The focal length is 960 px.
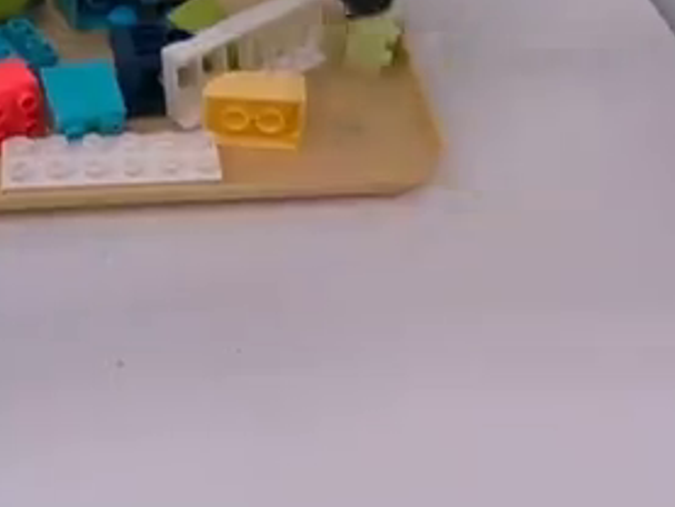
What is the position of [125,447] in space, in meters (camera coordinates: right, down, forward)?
(-0.078, 0.072, 0.356)

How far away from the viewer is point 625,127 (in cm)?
51.8

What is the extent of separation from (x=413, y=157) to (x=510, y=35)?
0.135 m

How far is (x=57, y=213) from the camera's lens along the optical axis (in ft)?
1.407

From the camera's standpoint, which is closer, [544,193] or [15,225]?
[15,225]

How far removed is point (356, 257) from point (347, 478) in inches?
4.39

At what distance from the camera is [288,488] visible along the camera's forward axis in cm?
35.2

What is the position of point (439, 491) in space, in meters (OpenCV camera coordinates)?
(0.039, 0.090, 0.359)

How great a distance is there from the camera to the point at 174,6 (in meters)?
0.491

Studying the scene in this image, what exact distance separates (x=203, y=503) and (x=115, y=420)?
0.048 meters

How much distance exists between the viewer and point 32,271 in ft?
1.330

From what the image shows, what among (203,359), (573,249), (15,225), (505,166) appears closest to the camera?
(203,359)

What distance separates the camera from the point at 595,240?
18.01 inches

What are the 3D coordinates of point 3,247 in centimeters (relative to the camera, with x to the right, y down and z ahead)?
(-14.2, -0.2, 41.3)

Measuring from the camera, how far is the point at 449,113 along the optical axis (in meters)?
0.508

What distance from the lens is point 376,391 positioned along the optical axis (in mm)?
385

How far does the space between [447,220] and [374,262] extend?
0.152ft

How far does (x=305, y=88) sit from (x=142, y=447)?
7.36 inches

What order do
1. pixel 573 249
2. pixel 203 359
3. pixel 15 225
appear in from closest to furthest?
pixel 203 359
pixel 15 225
pixel 573 249

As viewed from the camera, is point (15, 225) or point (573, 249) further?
point (573, 249)

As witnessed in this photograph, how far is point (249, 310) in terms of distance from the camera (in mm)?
405

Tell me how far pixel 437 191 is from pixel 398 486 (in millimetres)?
163
